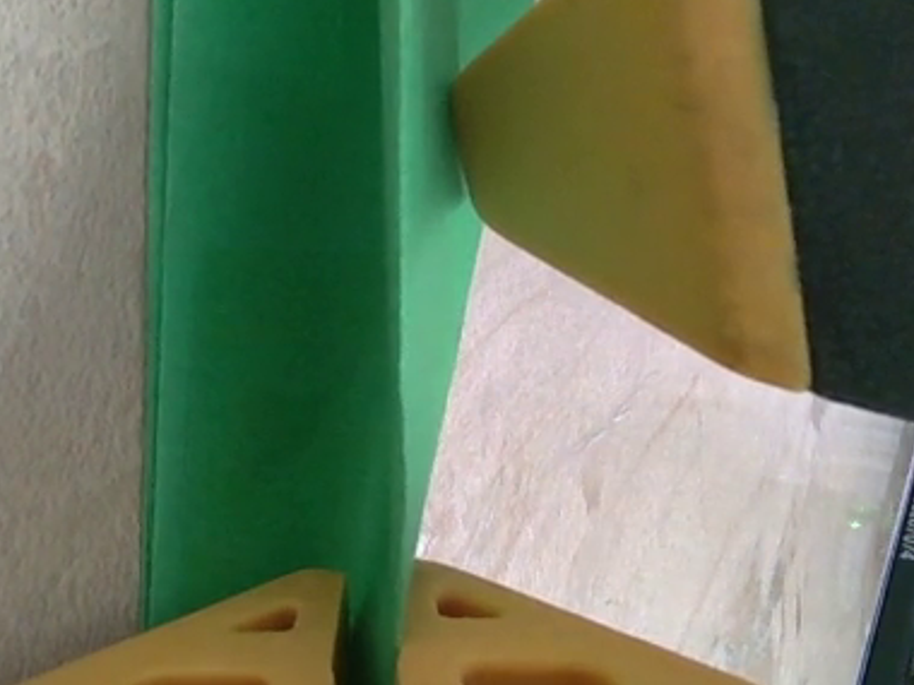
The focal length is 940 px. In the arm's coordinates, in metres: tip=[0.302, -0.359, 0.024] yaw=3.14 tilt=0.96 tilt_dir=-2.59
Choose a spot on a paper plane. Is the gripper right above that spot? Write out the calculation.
Paper plane: at (280, 171)
Spot straight below the gripper: (291, 581)
Error right in the picture ≈ -0.009 m
Error up in the picture ≈ 0.042 m
Picture right, in the arm's axes = (cos(yaw), sin(yaw)) = (cos(3.14), sin(3.14)) = (-1.000, 0.002)
Picture up, in the arm's axes = (-sin(yaw), cos(yaw)) = (-0.002, -1.000)
Move = error right × picture right + error up × picture up = -0.009 × (-1.000, 0.002) + 0.042 × (-0.002, -1.000) = (0.009, -0.042) m
Goal = tip + move = (0.302, -0.359) + (0.009, -0.042) = (0.311, -0.401) m
Distance to move = √(0.009² + (-0.042)²) = 0.043 m
Lined up (within 0.02 m)? 0.043 ≥ 0.02, so no
